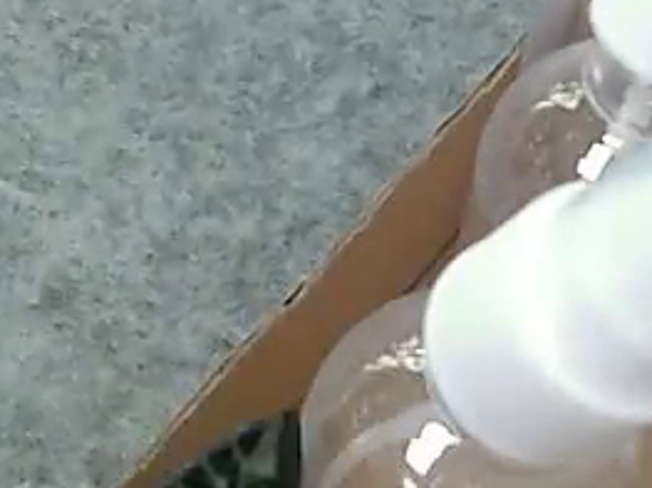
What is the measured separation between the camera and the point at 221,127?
11.57 inches

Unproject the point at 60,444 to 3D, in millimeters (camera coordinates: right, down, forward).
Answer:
(-55, 41, 238)

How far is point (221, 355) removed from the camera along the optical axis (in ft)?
0.84

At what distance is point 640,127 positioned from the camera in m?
0.17

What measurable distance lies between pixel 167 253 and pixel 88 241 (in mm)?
19

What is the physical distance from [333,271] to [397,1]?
5.13 inches

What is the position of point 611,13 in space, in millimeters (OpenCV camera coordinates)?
(41, -33, 156)

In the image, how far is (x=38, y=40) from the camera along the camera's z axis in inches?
12.18

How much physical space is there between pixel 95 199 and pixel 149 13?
6.8 cm

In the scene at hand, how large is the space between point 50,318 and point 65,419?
2.6 cm

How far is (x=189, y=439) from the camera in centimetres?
20.2

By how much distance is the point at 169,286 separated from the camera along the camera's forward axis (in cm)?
26.4

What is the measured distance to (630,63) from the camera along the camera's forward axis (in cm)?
15.6

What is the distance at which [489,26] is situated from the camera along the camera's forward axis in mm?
325

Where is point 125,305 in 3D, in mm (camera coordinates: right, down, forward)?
(-46, 14, 260)

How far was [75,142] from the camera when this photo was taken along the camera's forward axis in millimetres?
288
